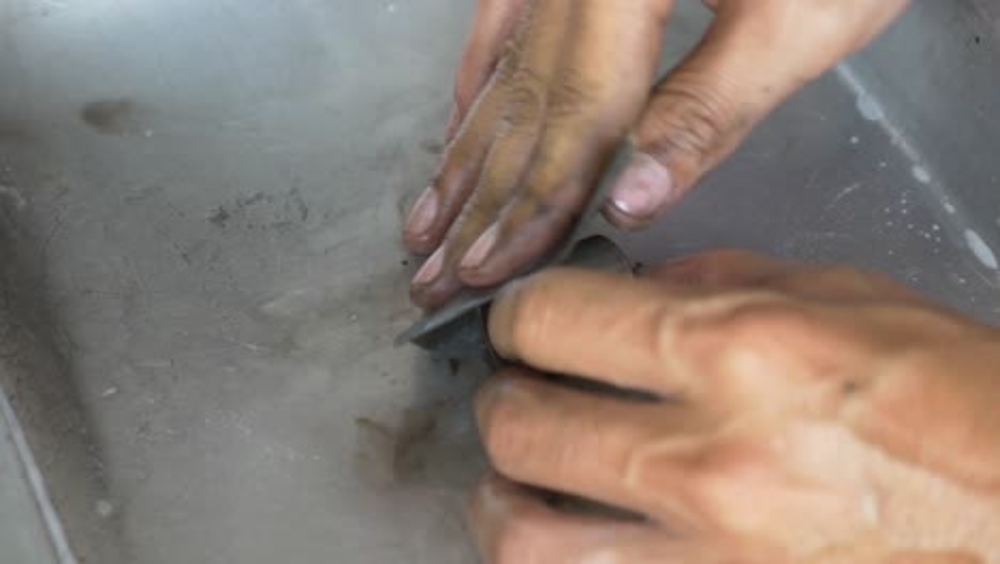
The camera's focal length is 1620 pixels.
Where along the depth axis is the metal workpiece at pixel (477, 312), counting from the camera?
50.1 centimetres
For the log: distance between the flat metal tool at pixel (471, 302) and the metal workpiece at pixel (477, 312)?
0.4 centimetres
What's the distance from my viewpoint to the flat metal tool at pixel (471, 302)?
50.0 centimetres
